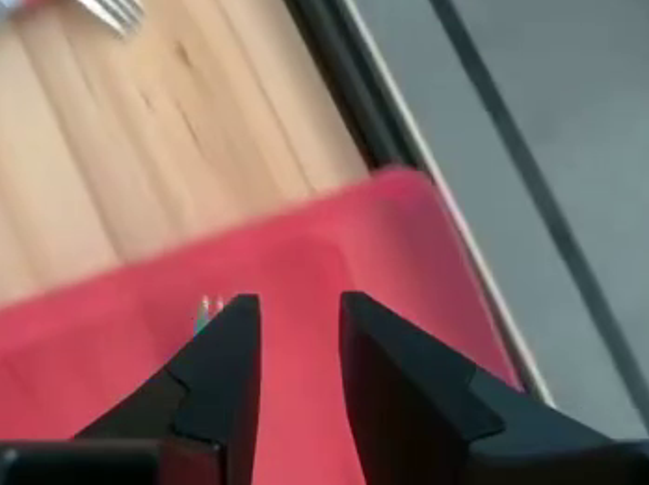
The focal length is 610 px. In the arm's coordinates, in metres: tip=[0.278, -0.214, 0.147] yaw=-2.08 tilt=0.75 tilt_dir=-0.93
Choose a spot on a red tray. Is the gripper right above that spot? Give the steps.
Red tray: at (36, 367)
Spot straight below the gripper: (142, 362)
Error right in the picture ≈ -0.040 m
Error up in the picture ≈ -0.003 m
Picture right, in the arm's axes = (cos(yaw), sin(yaw)) = (cos(-2.08), sin(-2.08)) = (-0.487, -0.873)
Picture up, in the arm's axes = (-sin(yaw), cos(yaw)) = (0.873, -0.487)
Move = error right * picture right + error up * picture up = -0.040 * (-0.487, -0.873) + (-0.003) * (0.873, -0.487) = (0.017, 0.036) m
Goal = tip + move = (0.278, -0.214) + (0.017, 0.036) = (0.295, -0.178) m
Length of the move = sqrt(0.017^2 + 0.036^2) = 0.040 m
Lined up (within 0.02 m)? 0.040 >= 0.02, so no
